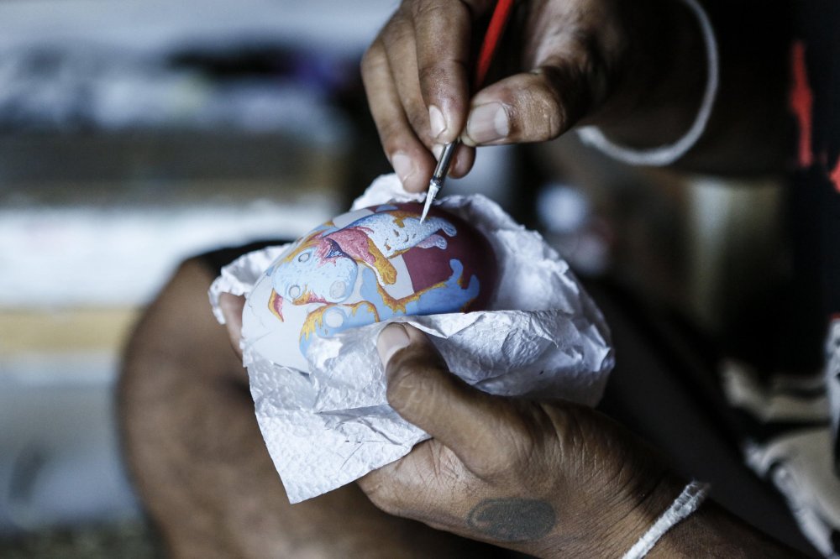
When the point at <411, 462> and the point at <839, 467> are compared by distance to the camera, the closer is the point at <411, 462>.
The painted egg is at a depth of forty-seven centimetres.
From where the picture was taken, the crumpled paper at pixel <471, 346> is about forty-six centimetres away.
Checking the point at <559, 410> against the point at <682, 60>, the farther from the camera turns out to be the point at <682, 60>.
